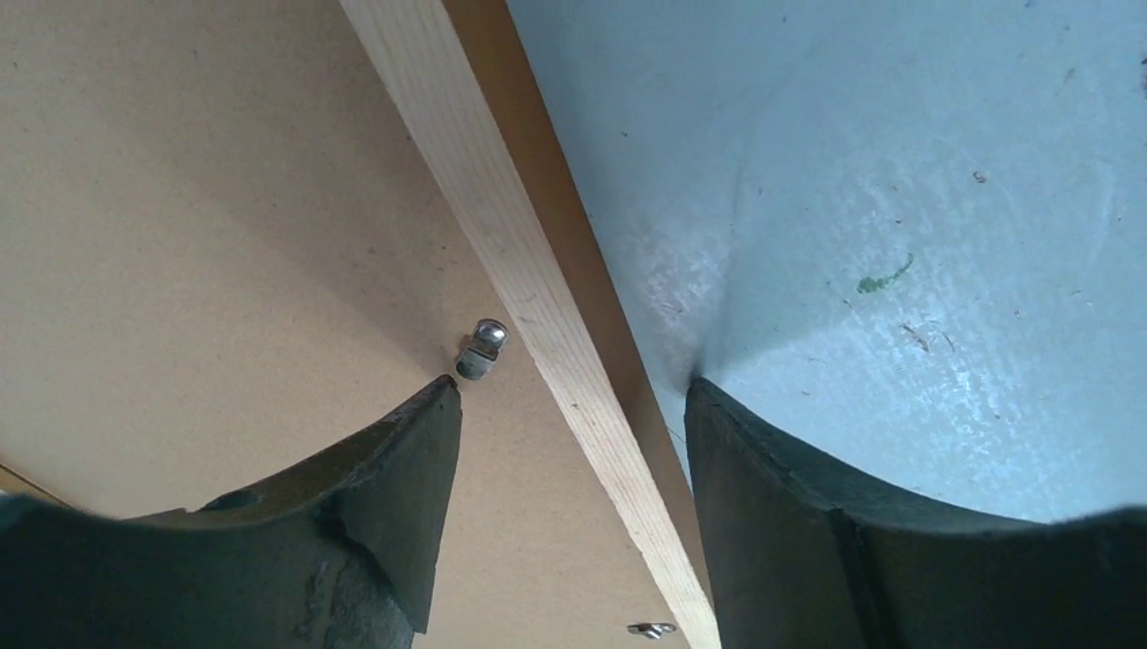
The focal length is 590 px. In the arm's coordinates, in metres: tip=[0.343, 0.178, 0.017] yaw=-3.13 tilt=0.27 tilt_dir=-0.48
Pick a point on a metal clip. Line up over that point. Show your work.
Metal clip: at (480, 346)
Spot straight below the gripper: (572, 390)
Error right in the image ≈ -0.021 m
Error up in the image ≈ 0.015 m
Image right, in the arm's axes = (cos(yaw), sin(yaw)) = (cos(-3.13), sin(-3.13)) = (-1.000, -0.012)
Image up, in the arm's axes = (-sin(yaw), cos(yaw)) = (0.012, -1.000)
Move = error right × image right + error up × image up = -0.021 × (-1.000, -0.012) + 0.015 × (0.012, -1.000) = (0.021, -0.015) m
Target = tip + move = (0.343, 0.178) + (0.021, -0.015) = (0.364, 0.163) m
Length of the move = √(0.021² + (-0.015)²) = 0.026 m
Lined up before moving (within 0.02 m)? 0.026 ≥ 0.02, so no
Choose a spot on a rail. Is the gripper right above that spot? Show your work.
Rail: at (571, 387)
Spot straight below the gripper: (572, 390)
Error right in the image ≈ 0.003 m
Error up in the image ≈ 0.018 m
Image right, in the arm's axes = (cos(yaw), sin(yaw)) = (cos(-3.13), sin(-3.13)) = (-1.000, -0.012)
Image up, in the arm's axes = (-sin(yaw), cos(yaw)) = (0.012, -1.000)
Move = error right × image right + error up × image up = 0.003 × (-1.000, -0.012) + 0.018 × (0.012, -1.000) = (-0.003, -0.018) m
Target = tip + move = (0.343, 0.178) + (-0.003, -0.018) = (0.340, 0.160) m
Length of the move = √((-0.003)² + (-0.018)²) = 0.018 m
Lined up (within 0.02 m)? 0.018 < 0.02, so yes
